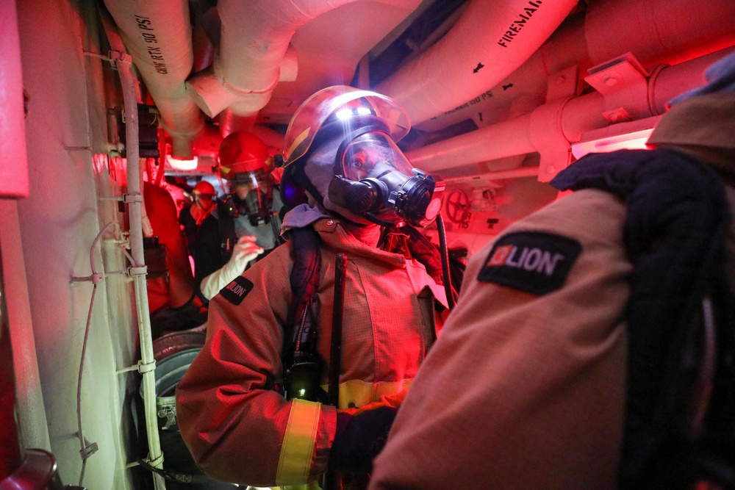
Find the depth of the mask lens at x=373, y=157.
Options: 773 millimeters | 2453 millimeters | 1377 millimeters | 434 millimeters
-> 773 millimeters
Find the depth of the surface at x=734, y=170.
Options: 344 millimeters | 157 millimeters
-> 344 millimeters
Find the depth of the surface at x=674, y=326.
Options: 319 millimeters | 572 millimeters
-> 319 millimeters
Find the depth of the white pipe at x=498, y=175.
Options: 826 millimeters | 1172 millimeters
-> 1172 millimeters
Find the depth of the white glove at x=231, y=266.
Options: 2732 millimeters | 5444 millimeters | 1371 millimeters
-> 1371 millimeters
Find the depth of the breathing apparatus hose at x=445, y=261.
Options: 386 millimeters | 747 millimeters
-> 747 millimeters
